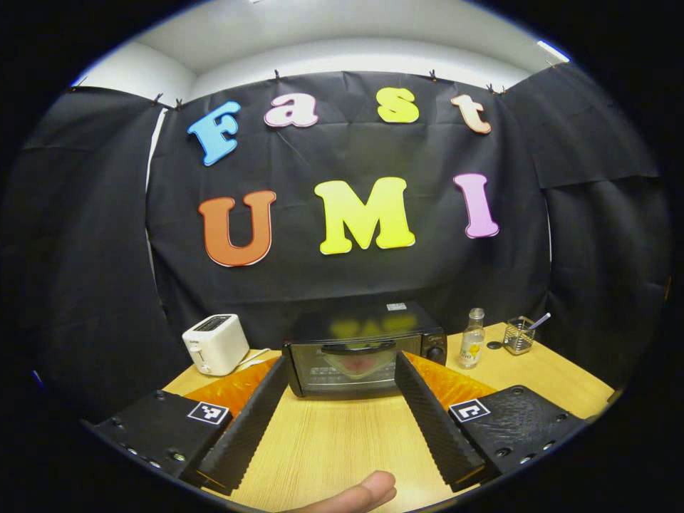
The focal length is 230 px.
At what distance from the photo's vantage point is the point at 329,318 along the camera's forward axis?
52.3 centimetres

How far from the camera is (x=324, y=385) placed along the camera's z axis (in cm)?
41.7

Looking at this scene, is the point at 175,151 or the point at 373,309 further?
the point at 175,151

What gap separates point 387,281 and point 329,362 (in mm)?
420

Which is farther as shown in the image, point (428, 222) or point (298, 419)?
point (428, 222)

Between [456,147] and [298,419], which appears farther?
[456,147]

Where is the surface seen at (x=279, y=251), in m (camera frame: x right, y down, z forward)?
(-0.211, -0.021, 0.749)

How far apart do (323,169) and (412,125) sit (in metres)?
0.420

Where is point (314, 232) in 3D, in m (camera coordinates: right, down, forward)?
(-0.092, -0.091, 0.754)

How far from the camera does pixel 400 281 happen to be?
0.753 meters

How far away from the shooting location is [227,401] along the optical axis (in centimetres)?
7.6

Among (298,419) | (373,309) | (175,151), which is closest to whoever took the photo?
(298,419)

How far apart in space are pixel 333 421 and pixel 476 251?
763mm

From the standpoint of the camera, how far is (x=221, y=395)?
0.080m

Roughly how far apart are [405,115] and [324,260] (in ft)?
2.390

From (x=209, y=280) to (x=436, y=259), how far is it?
82.6 centimetres

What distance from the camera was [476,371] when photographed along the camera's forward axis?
425mm

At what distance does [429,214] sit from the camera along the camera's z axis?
752mm

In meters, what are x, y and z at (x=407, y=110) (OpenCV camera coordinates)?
(0.265, -0.677, 0.723)

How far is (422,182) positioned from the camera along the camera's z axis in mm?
742

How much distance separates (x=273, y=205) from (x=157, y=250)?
508mm

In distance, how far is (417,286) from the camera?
29.67 inches

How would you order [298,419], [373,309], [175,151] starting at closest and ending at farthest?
1. [298,419]
2. [373,309]
3. [175,151]
